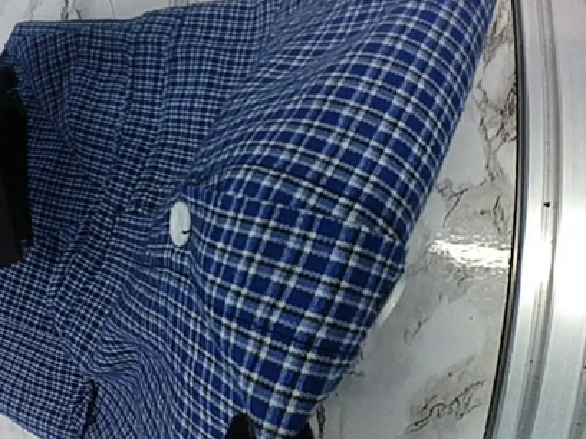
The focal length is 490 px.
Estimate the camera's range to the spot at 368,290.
0.081 m
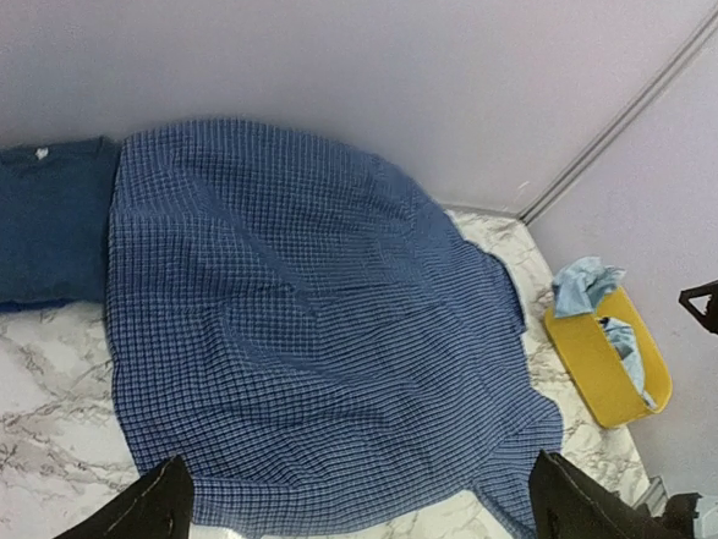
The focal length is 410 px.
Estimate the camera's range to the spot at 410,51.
0.519 m
